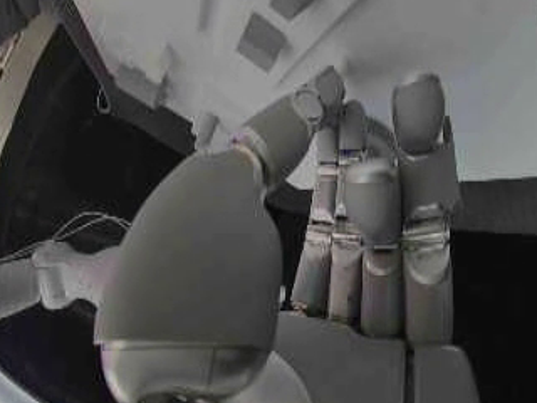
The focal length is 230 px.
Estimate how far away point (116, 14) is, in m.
0.147
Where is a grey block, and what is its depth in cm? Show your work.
Pixel: (262, 41)
Edges: (243, 32), (279, 53)
Size in pixels = sqrt((279 - 243)**2 + (53 - 32)**2) = 42 px
Physical size ~ 2.1 cm
Distance from the camera = focal length * physical size / size in pixels = 230 * 2.1 / 42 = 11.5 cm
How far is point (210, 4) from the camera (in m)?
0.125
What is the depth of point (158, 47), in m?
0.178
